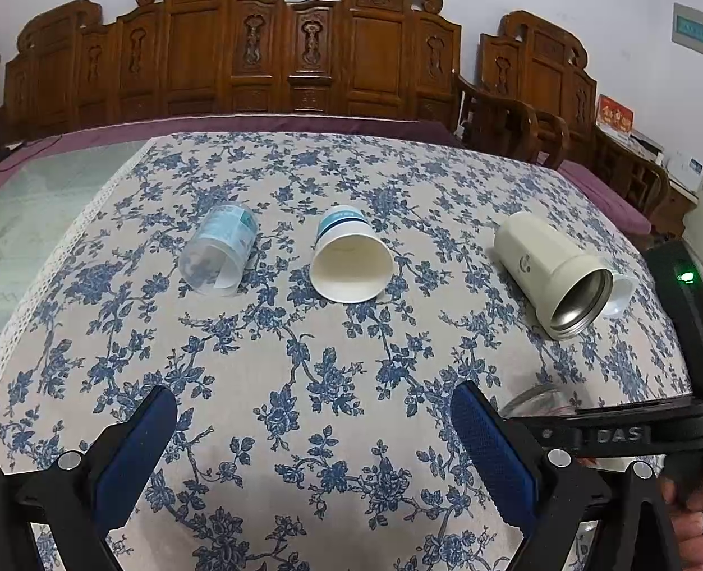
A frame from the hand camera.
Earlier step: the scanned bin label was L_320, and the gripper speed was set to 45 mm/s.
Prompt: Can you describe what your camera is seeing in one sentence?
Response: Several cups and a metal-lined container lie on their sides on a table covered with a floral cloth, with carved wooden seating behind it and black gripper jaws in the foreground.

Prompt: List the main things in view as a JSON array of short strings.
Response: ["clear plastic cup", "white cup", "cream metal-lined container", "floral tablecloth", "carved wooden sofa", "carved wooden armchair", "gripper jaws", "hand"]

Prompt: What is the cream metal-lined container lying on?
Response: The floral tablecloth

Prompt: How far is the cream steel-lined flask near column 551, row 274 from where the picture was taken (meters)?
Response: 0.286

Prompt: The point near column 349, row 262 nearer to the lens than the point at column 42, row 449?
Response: nope

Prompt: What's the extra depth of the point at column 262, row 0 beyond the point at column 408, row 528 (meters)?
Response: 0.771

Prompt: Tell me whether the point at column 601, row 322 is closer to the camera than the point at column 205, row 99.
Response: yep

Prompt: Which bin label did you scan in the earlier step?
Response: The bin label I scanned was L_320.

